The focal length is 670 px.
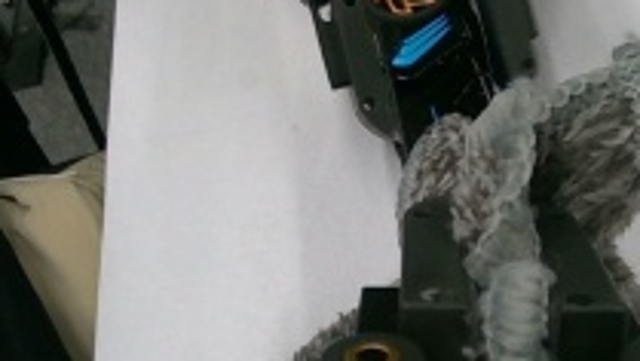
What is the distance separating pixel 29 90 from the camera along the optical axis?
129.2 cm

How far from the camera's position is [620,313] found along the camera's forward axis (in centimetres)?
7.1

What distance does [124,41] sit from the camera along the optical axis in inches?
10.72

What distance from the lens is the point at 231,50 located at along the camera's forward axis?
10.08 inches

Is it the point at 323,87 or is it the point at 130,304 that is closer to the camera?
the point at 130,304

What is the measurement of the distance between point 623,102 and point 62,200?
31.3cm

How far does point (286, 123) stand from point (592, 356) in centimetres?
16.9

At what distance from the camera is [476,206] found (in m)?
0.090

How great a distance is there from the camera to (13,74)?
4.244ft

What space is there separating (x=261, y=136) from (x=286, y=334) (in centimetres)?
7.2

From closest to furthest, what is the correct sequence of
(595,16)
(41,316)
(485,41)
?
(485,41) → (595,16) → (41,316)

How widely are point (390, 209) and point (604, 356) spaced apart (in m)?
0.133

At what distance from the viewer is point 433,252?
0.286ft

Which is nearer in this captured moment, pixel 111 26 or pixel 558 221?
pixel 558 221

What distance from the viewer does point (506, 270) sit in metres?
0.081

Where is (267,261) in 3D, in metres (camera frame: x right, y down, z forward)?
(-0.015, 0.025, 0.205)

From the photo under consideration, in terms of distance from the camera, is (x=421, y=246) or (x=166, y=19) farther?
(x=166, y=19)

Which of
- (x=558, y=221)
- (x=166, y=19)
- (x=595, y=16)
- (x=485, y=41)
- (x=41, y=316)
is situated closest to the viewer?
(x=558, y=221)

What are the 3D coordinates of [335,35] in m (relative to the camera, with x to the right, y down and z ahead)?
(0.005, -0.038, 0.178)

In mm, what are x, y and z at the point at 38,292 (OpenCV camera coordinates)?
(-130, 53, 332)

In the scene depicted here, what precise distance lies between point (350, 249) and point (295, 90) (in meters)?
0.067

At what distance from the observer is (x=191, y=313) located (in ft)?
0.664

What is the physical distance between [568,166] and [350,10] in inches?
3.44
